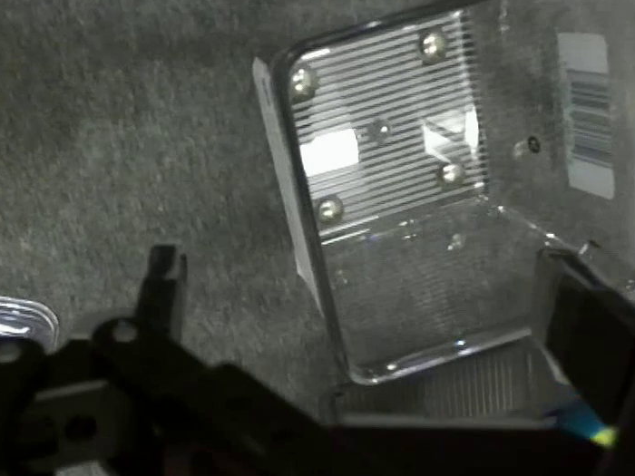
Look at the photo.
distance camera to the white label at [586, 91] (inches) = 10.5
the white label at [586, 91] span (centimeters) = 6.8
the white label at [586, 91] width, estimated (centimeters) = 2.0
